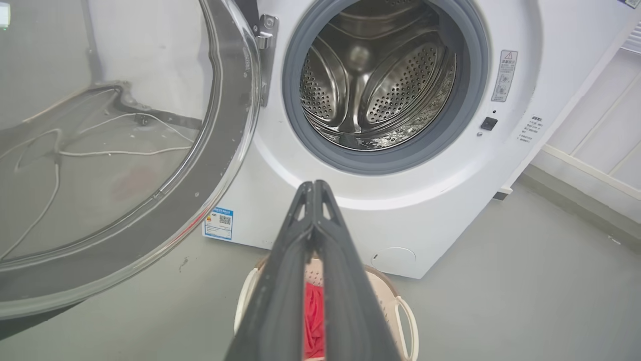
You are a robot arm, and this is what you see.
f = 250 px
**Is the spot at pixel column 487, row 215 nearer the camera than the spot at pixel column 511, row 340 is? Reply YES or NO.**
NO

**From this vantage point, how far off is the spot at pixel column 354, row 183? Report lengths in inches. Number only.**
20.6

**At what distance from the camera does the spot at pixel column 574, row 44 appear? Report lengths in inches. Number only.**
13.4

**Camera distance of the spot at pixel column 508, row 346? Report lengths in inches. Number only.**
24.0

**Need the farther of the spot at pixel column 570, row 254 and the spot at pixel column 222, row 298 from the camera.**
spot at pixel column 570, row 254

